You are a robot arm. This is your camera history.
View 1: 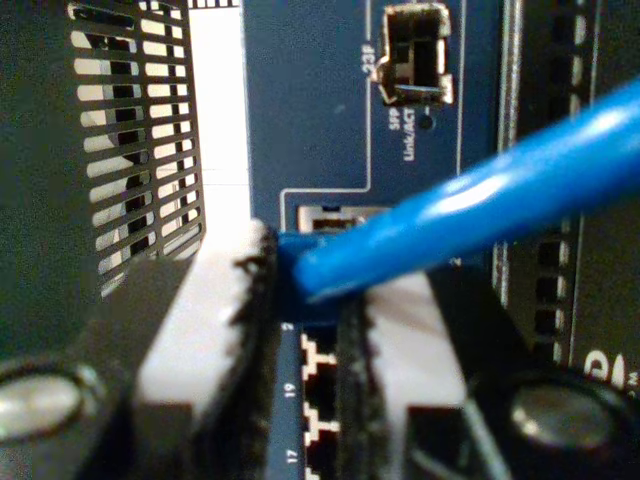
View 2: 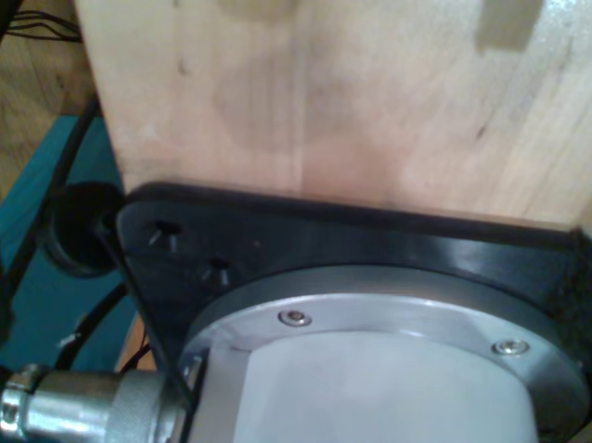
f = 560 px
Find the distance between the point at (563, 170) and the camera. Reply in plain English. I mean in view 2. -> 0.116 m.
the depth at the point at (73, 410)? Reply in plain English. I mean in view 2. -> 0.148 m, roughly.
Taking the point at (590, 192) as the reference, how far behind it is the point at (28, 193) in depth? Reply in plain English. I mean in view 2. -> About 0.868 m further away.
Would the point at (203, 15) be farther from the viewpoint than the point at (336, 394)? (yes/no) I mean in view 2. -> No.
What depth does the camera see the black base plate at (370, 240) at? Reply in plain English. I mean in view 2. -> The black base plate at (370, 240) sits about 0.130 m away.
